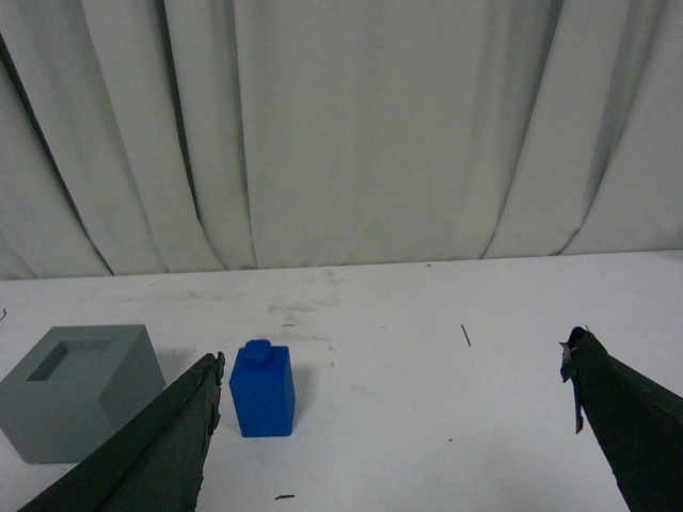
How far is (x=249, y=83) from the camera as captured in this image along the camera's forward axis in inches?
17.67

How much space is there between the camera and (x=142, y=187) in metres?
0.517

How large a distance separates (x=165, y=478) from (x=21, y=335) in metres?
0.571

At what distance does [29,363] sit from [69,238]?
0.276m

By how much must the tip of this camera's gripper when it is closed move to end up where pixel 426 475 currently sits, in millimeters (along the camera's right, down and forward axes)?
(61, 153, 245)

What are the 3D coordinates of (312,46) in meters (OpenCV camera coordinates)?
(-0.031, -0.223, 0.439)

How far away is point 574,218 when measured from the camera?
0.586 meters

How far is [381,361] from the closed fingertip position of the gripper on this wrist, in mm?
373

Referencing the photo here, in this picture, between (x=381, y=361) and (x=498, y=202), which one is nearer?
(x=381, y=361)

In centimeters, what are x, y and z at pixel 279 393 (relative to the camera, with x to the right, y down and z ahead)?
(-5.2, 10.9, 35.1)

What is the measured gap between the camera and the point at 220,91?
0.457 m

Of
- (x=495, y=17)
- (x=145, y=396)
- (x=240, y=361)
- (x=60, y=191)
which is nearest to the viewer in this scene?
(x=240, y=361)

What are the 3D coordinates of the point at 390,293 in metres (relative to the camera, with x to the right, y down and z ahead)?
(0.064, 0.044, 0.570)

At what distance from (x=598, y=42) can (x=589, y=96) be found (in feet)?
0.186

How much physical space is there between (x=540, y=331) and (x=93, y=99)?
570 mm

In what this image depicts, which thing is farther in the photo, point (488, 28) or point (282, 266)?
point (282, 266)

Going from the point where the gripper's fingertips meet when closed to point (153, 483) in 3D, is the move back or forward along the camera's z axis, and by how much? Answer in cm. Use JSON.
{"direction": "back", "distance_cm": 2.9}

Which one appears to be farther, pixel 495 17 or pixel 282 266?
pixel 282 266

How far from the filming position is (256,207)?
0.545 m

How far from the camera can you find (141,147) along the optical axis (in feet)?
1.590

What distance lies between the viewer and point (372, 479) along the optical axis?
34.4 cm

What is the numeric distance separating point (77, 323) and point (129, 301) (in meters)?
0.066

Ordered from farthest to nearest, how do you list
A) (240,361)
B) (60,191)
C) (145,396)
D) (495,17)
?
1. (60,191)
2. (495,17)
3. (145,396)
4. (240,361)

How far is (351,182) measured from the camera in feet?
1.757

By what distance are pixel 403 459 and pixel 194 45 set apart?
441 millimetres

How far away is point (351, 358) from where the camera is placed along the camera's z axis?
466 mm

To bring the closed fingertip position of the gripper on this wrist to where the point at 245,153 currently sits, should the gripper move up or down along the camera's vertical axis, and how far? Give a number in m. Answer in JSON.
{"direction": "up", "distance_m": 0.149}
